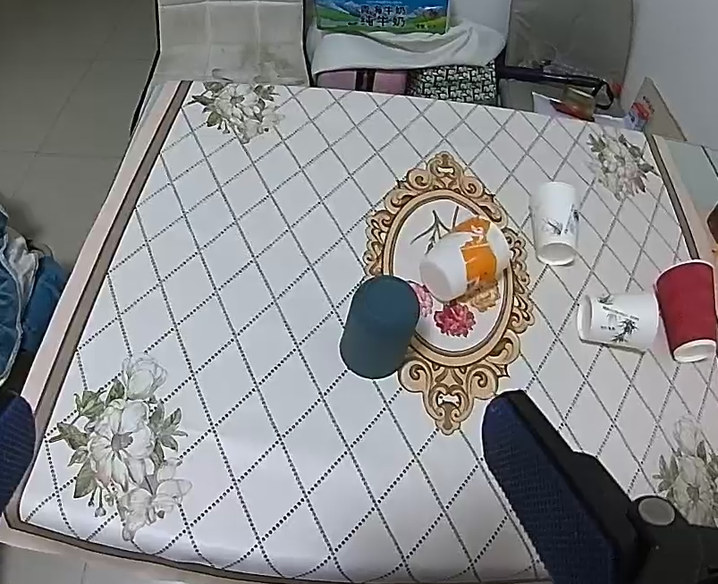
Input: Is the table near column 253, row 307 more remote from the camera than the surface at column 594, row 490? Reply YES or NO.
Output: YES
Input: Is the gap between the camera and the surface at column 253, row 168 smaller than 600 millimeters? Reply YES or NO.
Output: NO
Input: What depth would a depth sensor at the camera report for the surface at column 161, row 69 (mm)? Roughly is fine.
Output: Approx. 1283 millimeters
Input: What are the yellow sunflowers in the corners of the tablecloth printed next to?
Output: The flowers in the tablecloth's corners are whitish with green leaves, not yellow sunflowers, and they're printed beside a diamond grid of dotted lines.
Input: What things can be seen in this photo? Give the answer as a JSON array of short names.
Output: ["table", "patterned tablecloth", "cups", "gripper fingers", "milk carton box", "white cloth", "tiled floor"]
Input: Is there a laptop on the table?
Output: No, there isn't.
